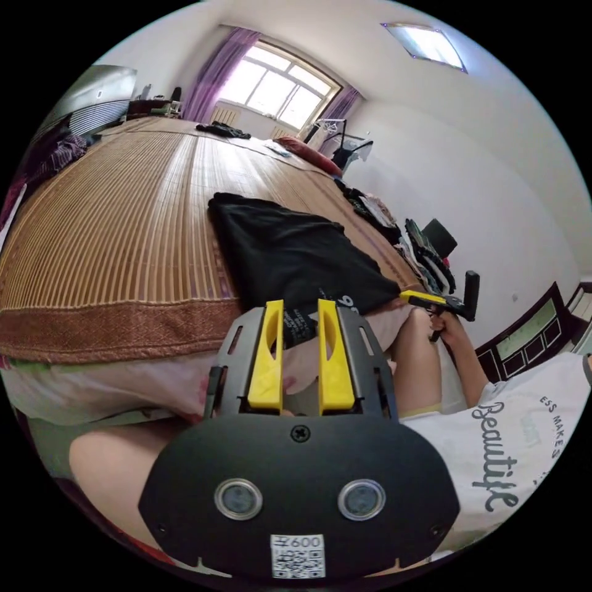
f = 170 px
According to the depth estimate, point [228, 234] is 49.7 cm from the camera.
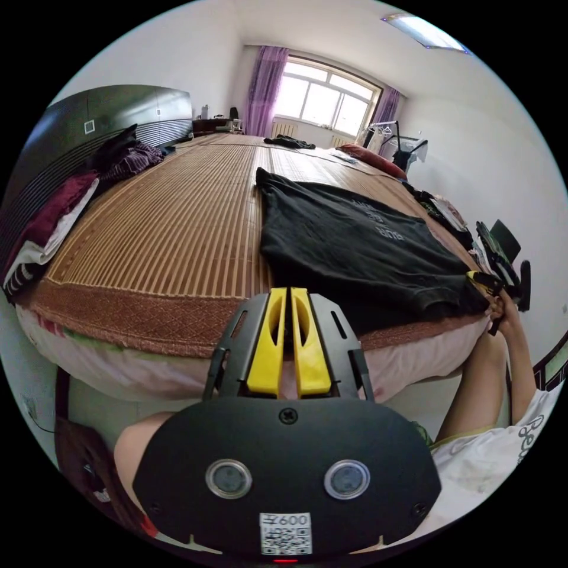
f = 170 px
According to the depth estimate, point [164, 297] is 30.5 cm from the camera.
